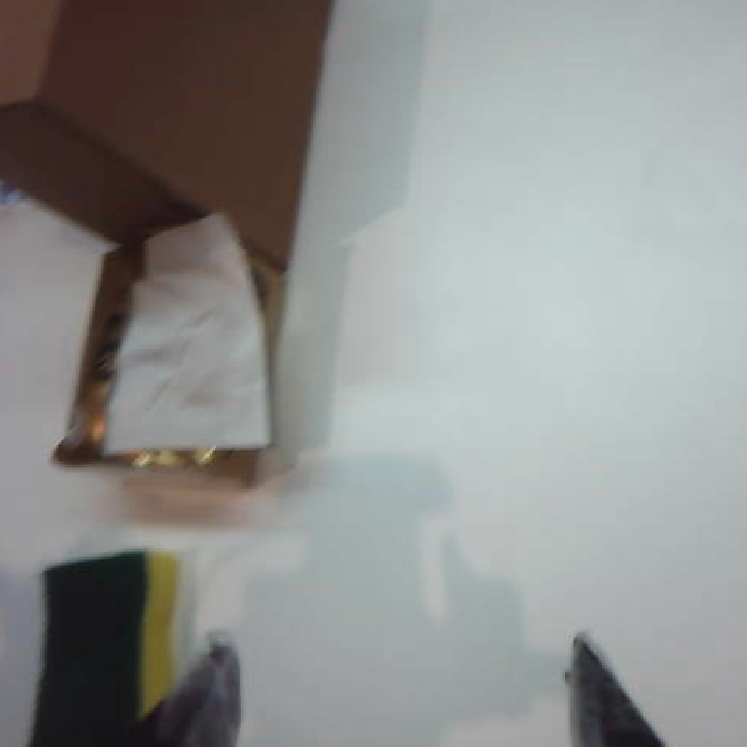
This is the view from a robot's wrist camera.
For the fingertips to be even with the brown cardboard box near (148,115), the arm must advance 12 in.
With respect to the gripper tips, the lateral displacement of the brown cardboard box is 6 in left.
